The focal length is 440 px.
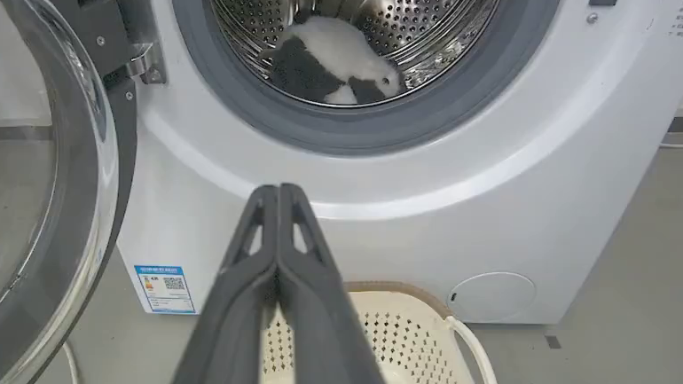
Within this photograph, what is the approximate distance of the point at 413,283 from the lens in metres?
0.596

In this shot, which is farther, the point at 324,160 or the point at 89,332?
the point at 89,332

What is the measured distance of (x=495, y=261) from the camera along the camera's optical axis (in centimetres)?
57.1

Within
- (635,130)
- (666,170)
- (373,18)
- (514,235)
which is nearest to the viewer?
(635,130)

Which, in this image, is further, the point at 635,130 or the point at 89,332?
the point at 89,332

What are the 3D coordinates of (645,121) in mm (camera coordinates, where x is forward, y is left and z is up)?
(444, -290, 68)

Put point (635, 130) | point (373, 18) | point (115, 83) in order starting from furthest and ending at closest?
point (373, 18), point (635, 130), point (115, 83)

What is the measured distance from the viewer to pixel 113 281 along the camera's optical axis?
719 mm

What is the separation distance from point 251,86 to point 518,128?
27.9cm

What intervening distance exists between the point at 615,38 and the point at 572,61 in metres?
0.038

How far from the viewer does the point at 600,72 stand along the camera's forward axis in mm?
427

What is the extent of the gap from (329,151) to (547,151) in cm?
22.2

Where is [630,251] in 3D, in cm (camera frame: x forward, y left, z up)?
(81.7, -50.1, -10.3)

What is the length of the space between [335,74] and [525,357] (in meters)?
0.485

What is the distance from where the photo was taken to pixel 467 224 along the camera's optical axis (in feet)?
1.734

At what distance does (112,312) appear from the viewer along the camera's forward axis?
2.225 ft

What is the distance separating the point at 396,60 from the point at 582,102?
0.287 metres

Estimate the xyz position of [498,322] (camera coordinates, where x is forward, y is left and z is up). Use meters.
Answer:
(0.657, -0.222, -0.186)

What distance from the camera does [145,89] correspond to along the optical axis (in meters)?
0.421

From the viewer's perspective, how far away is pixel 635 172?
1.586 ft

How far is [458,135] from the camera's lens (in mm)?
471

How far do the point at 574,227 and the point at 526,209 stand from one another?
6.8 centimetres

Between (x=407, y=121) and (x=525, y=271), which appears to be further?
(x=525, y=271)
